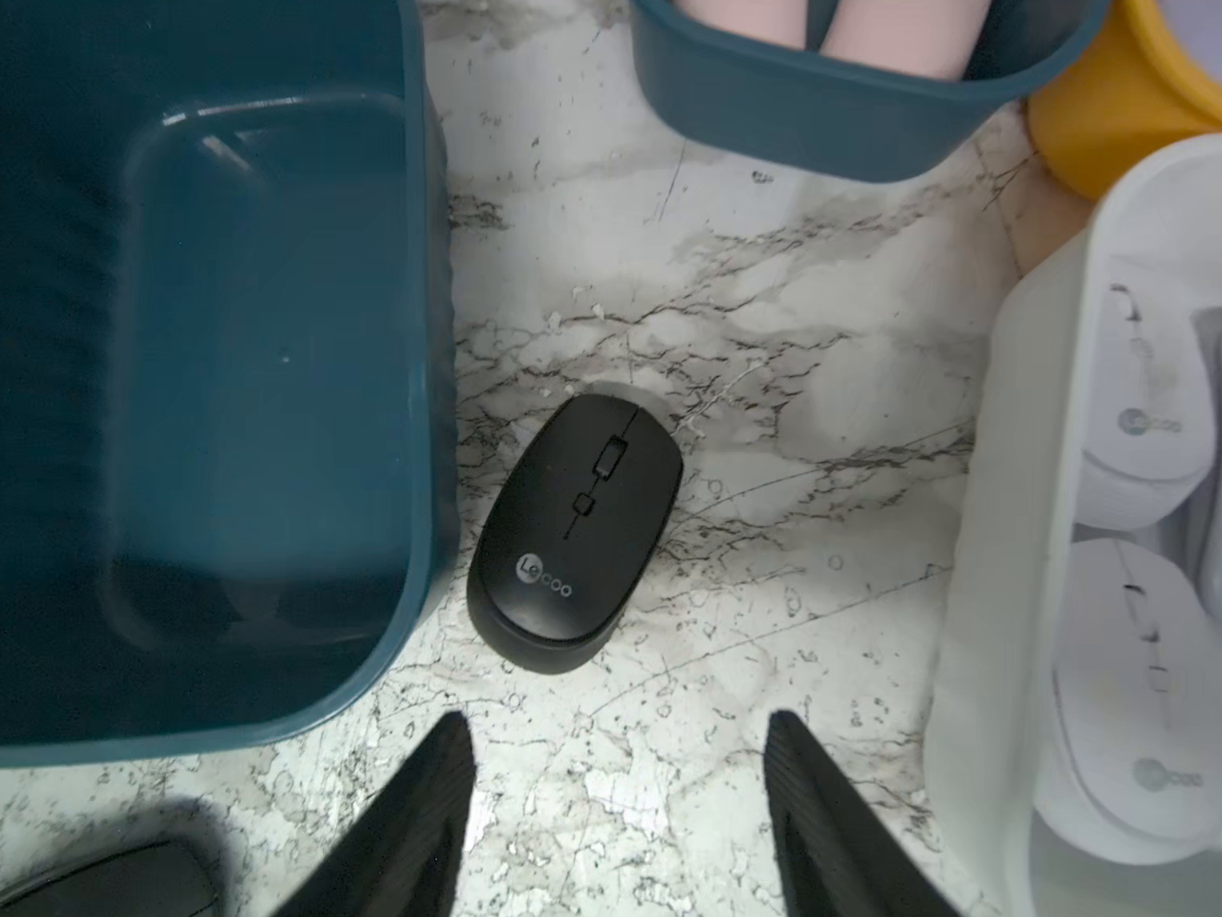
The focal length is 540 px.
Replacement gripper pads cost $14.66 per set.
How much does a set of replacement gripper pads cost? A set of replacement gripper pads costs $14.66.
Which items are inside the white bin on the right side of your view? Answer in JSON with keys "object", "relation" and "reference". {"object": "white computer mice", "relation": "in", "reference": "white bin"}
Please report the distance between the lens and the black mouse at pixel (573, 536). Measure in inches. 7.4in.
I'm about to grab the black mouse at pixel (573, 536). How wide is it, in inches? 2.3in.
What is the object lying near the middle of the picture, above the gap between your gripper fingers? a black computer mouse
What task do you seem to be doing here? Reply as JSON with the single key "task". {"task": "picking up computer mice and sorting them into bins"}
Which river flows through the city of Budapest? the Danube
